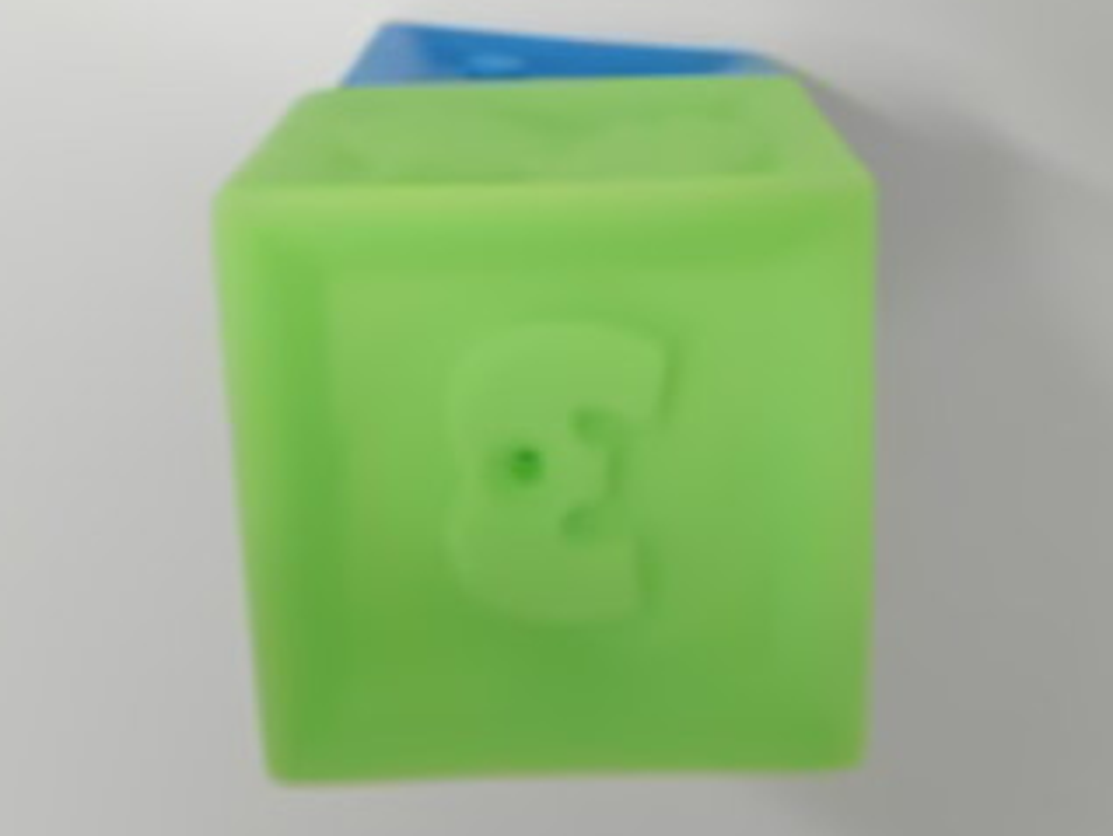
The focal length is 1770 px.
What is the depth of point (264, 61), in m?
0.242
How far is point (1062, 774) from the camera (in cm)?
27.3
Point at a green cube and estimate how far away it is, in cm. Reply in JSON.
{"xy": [547, 327], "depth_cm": 14.7}
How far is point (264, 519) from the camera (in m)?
0.150
